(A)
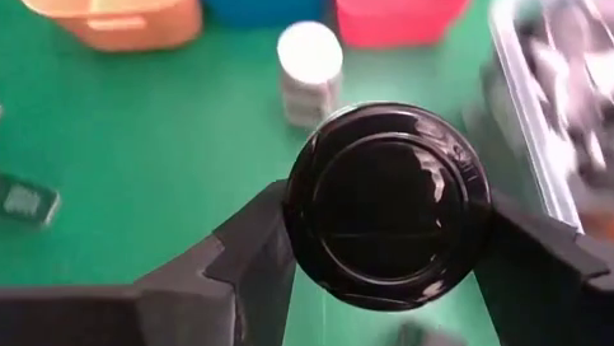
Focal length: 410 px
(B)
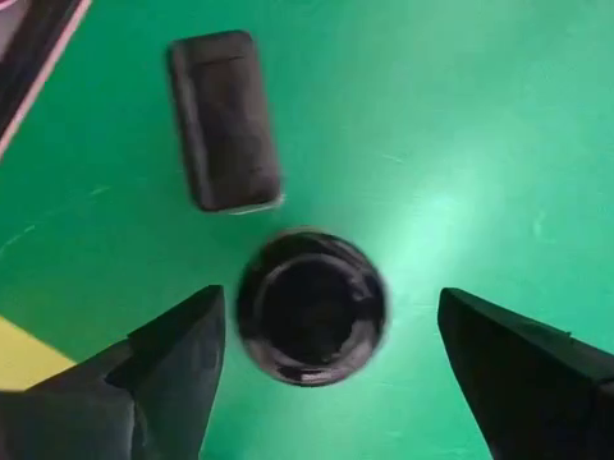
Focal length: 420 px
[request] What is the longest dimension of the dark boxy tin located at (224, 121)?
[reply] 2.3 inches
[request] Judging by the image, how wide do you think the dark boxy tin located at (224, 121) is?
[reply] 1.2 inches
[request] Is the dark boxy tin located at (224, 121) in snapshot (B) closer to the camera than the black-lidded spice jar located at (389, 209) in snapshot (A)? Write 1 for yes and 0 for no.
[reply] 0
